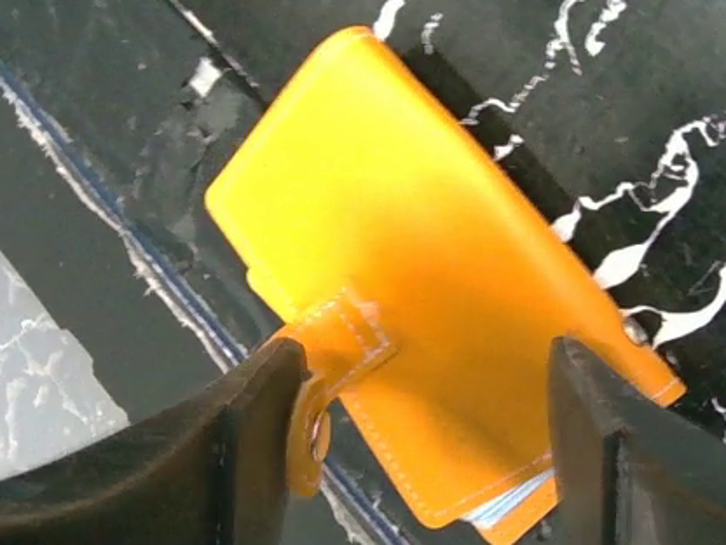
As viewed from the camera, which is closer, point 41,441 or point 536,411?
point 536,411

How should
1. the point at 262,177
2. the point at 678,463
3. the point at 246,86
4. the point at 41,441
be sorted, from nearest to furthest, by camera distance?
the point at 678,463 → the point at 262,177 → the point at 246,86 → the point at 41,441

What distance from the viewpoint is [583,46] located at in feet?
0.512

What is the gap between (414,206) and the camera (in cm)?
16.5

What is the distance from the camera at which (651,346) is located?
0.159 metres

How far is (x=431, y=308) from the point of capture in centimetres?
16.9

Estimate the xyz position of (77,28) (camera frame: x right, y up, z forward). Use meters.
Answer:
(-0.088, 0.076, 0.247)

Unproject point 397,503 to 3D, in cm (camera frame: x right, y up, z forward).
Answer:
(1.0, -6.5, 21.2)

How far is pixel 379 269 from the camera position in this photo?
6.86 inches

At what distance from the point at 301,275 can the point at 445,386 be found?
0.046 metres

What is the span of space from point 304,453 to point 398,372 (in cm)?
3.4

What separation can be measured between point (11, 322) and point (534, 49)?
224 millimetres

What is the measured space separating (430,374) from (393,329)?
0.013 meters

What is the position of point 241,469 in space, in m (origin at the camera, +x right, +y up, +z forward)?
(-0.017, -0.028, 0.112)

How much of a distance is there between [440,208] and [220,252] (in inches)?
3.58

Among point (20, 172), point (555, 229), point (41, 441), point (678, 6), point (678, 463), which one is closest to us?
point (678, 463)

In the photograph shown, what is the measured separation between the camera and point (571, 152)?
16.2 cm

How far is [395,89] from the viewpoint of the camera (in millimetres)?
162

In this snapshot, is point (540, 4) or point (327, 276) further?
point (327, 276)

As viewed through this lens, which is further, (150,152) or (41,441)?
(41,441)

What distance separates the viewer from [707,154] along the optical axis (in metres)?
0.146

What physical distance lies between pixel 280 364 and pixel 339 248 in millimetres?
51

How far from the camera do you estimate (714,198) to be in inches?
5.77
